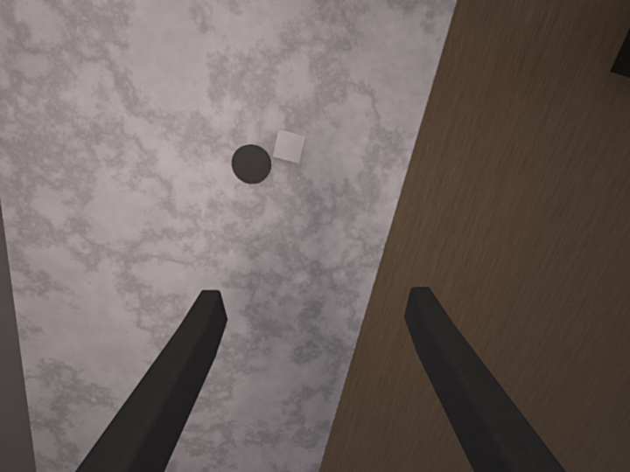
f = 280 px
**Tell me how much more distant the spot at [561, 346] is than the spot at [136, 156]. I need it in inches. No need to be exact.**
52 in

**Checking: how far is the block near [289, 146] from my camera right now in inches? No need to be exact.**
13 in

**Judging by depth only, is the cap near [251, 163] nearer to the viewer than the spot at [288, 420]?**
Yep

**Let me know the depth of the spot at [55, 288]. I need it in inches. No need to be exact.**
15 in

**Report the depth value at the spot at [618, 207]. I need it in inches. No need to be exact.**
56 in

**is the spot at [127, 3] closer than 20 in to the camera**
Yep

**Can you measure the block near [289, 146] to the cap near [251, 163] in inches? No need to be exact.**
2 in

